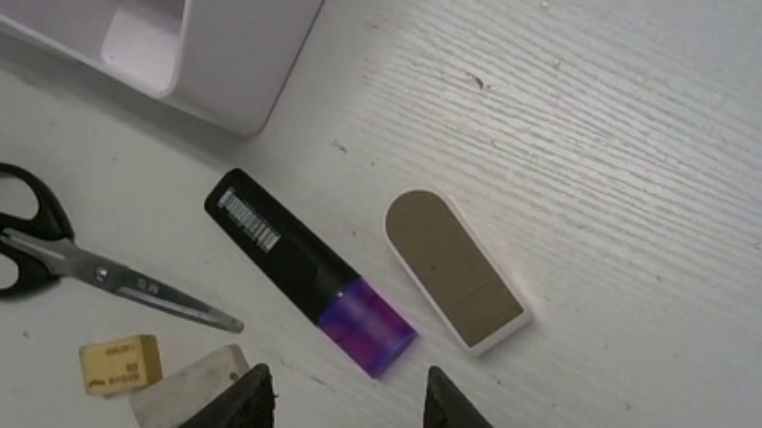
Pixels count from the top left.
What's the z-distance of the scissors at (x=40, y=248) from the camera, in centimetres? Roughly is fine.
Approx. 33 cm
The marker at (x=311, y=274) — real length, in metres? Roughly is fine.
Approx. 0.10 m
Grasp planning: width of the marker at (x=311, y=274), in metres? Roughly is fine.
Approx. 0.03 m
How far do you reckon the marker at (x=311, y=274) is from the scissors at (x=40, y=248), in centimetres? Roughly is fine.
Approx. 14 cm
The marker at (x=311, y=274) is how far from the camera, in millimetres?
Approx. 282 mm
